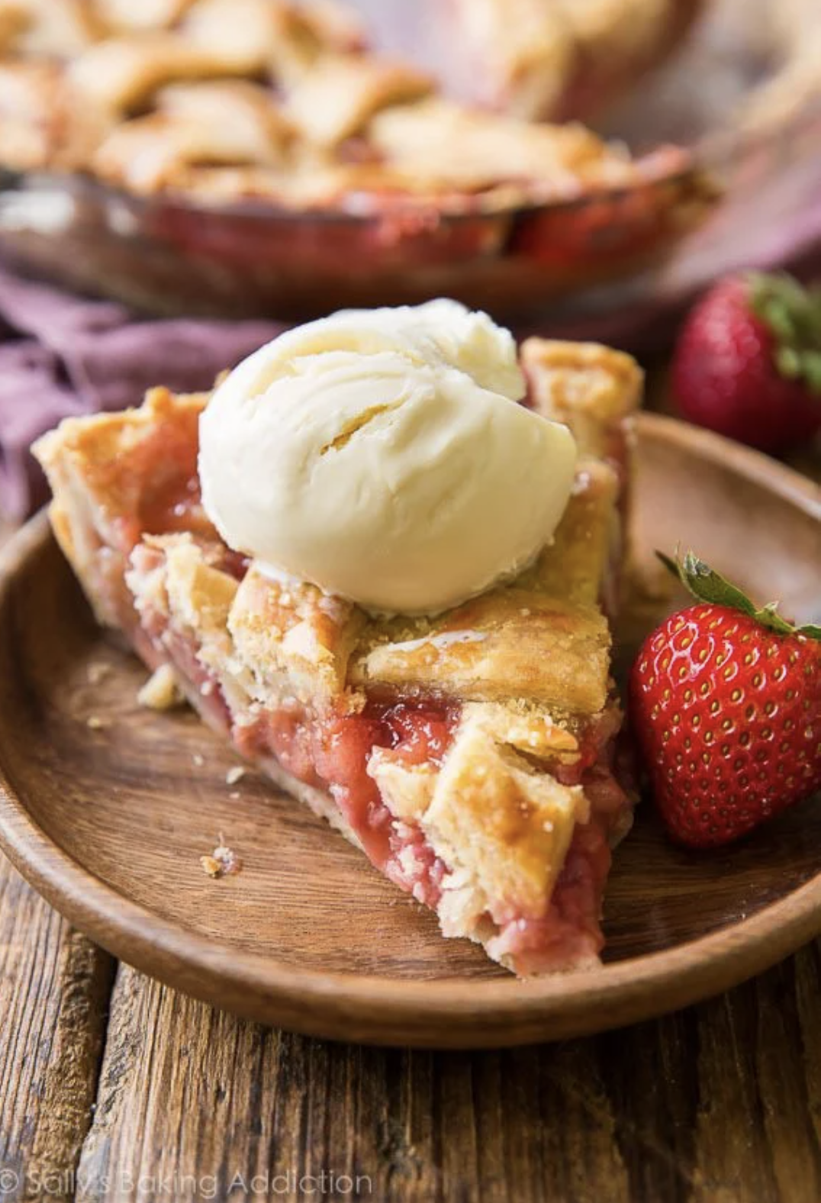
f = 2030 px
Planning a pinch grasp on the scoop of vanilla ice cream: how wide is it (centimetres)?
Answer:
about 6.1 cm
How wide must the gripper open to fit around the strawberry rhubarb pie seen at x=392, y=595 (centimetres)?
Answer:
about 8.8 cm
